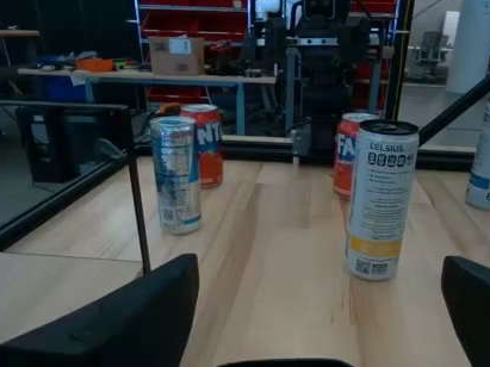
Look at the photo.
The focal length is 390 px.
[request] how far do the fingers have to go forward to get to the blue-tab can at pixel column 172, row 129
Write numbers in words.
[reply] Thirty-five centimetres.
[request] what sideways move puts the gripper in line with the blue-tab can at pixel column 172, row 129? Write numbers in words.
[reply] Fifteen centimetres to the left.
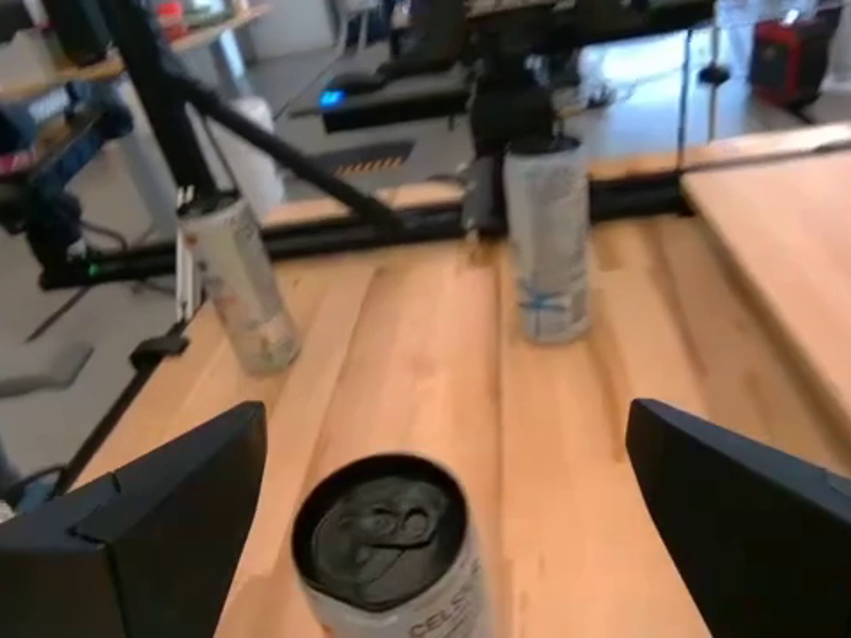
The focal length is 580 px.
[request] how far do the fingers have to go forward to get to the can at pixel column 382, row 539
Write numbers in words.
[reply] Four centimetres.
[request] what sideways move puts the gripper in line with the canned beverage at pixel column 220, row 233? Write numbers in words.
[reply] Fifteen centimetres to the left.
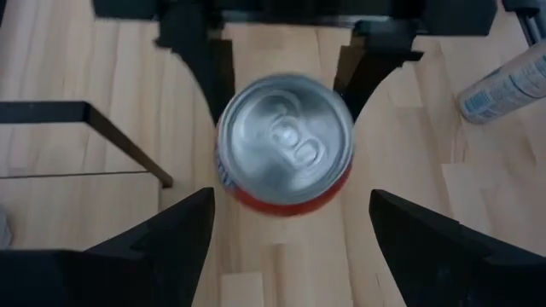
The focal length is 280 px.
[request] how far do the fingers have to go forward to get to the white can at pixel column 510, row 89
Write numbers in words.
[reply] Twenty-two centimetres.
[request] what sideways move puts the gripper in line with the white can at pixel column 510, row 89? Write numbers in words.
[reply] Twenty-five centimetres to the right.
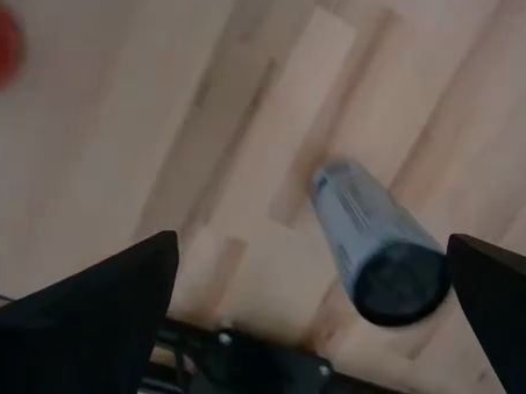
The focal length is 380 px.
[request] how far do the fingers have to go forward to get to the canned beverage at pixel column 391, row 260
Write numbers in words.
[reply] Seven centimetres.
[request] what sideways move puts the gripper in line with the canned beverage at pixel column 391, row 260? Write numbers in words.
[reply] Four centimetres to the right.
